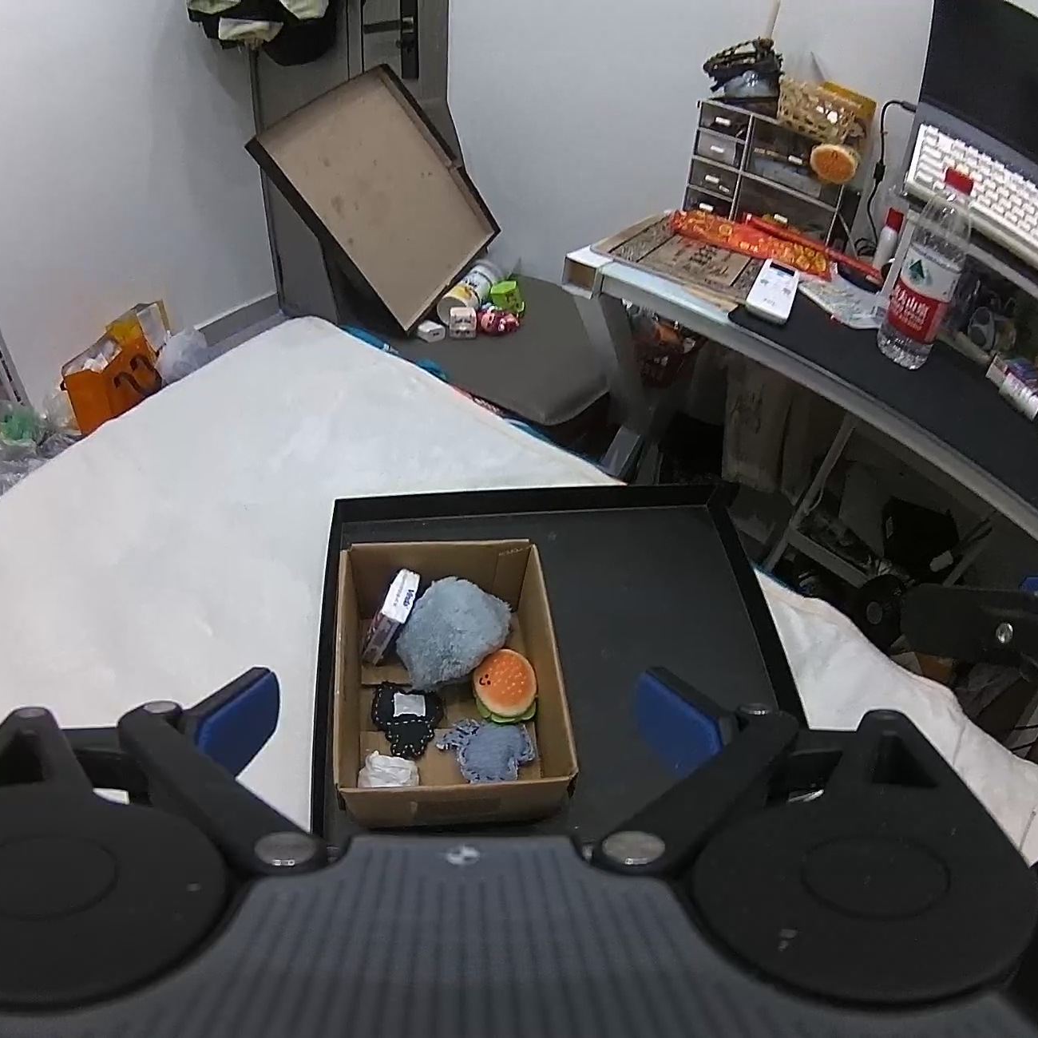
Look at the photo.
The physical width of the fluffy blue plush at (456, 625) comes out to 2.4 in.
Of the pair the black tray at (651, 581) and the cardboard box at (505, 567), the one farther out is the black tray.
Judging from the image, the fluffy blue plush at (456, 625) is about 3.5 in long.
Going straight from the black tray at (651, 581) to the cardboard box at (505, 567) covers 6.6 in.
